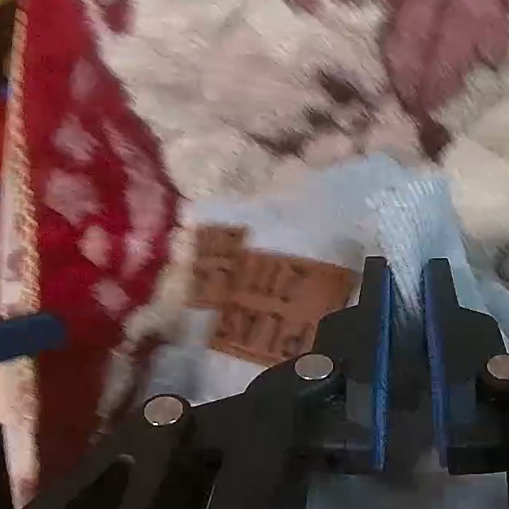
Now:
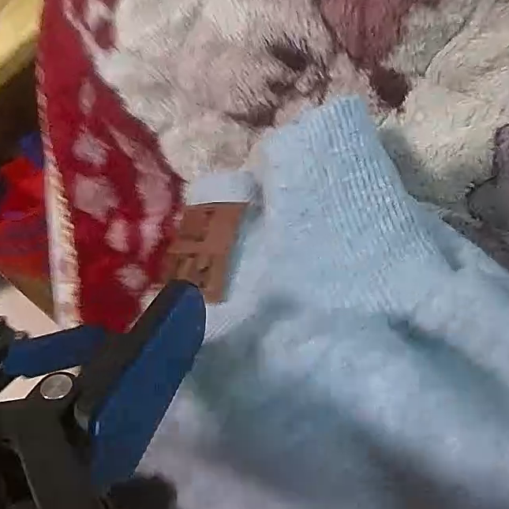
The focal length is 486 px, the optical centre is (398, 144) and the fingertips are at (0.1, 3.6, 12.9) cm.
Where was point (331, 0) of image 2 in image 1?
[397, 42]
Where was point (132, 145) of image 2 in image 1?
[128, 147]
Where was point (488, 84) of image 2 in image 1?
out of view
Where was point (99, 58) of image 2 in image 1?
[104, 38]
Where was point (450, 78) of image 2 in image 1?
[493, 141]
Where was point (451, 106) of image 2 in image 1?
[490, 169]
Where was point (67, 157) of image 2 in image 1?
[42, 144]
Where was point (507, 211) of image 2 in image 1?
out of view
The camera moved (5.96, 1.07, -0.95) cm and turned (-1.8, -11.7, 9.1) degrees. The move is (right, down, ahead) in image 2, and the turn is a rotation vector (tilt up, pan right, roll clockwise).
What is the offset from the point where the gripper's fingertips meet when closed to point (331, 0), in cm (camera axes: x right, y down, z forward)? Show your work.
In image 1: (397, 42)
Lens distortion: small
Without the rotation = (397, 42) rotated by (1.8, 11.7, -9.1) degrees = (480, 18)
Shift in x = 480 - 331 = 149 px
Pixels from centre = 480 - 398 = 82 px
Depth = (focal length * move right - pixels from centre * move ahead) / shift = (486 * 5.96 - 82 * (-0.95)) / 149 = (2896.56 - (-77.9)) / 149 = 2974.46 / 149 = 20.0 cm
Right of the camera ~ -2.9 cm
Down from the camera ~ -6.2 cm
From the fingertips = (right, down, depth) - fingertips = (-2.9, -6.2, 20.0) - (0.1, 3.6, 12.9) = (-3.0, -9.8, 7.1) cm
Would the fingertips close on that exact spot? no
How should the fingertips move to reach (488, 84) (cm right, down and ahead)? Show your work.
In image 1: out of view, so can't triangulate
Depth ~ 20.6 cm
Right of the camera = (x - centre x) * depth / focal length = (488 - 398) * 20.6 / 486 = 3.8 cm
Down from the camera = (y - centre y) * depth / focal length = (84 - 144) * 20.6 / 486 = -2.5 cm
From the fingertips = (right, down, depth) - fingertips = (3.8, -2.5, 20.6) - (0.1, 3.6, 12.9) = (3.7, -6.1, 7.7) cm
Would the fingertips close on that exact spot? no
